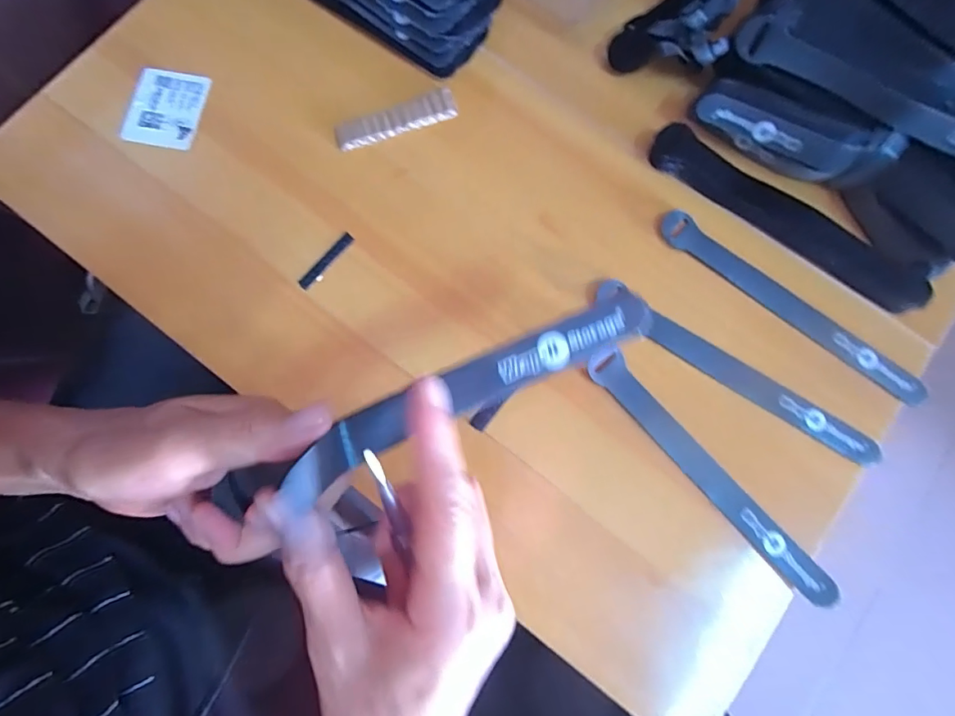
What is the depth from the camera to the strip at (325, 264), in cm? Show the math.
Edge pixels: (351, 235), (301, 288)
Physical size parallel to the image plane: about 4.8 cm
Apparent size = sqrt((351 - 301)^2 + (288 - 235)^2) = 73 px
Focal length: about 480 px
Distance = focal length * physical size / apparent size = 480 * 4.8 / 73 = 31.6 cm
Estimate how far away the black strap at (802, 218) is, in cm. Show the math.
Edge pixels: (655, 136), (921, 306)
Physical size parallel to the image plane: about 21.3 cm
Apparent size = sqrt((921 - 655)^2 + (306 - 136)^2) = 316 px
Distance = focal length * physical size / apparent size = 480 * 21.3 / 316 = 32.4 cm
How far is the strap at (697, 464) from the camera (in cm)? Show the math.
Edge pixels: (600, 359), (829, 606)
Physical size parallel to the image plane: about 20.5 cm
Apparent size = sqrt((829 - 600)^2 + (606 - 359)^2) = 337 px
Distance = focal length * physical size / apparent size = 480 * 20.5 / 337 = 29.2 cm
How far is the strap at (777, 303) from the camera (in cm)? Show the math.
Edge pixels: (660, 217), (919, 401)
Physical size parallel to the image plane: about 21.2 cm
Apparent size = sqrt((919 - 660)^2 + (401 - 217)^2) = 318 px
Distance = focal length * physical size / apparent size = 480 * 21.2 / 318 = 32.0 cm
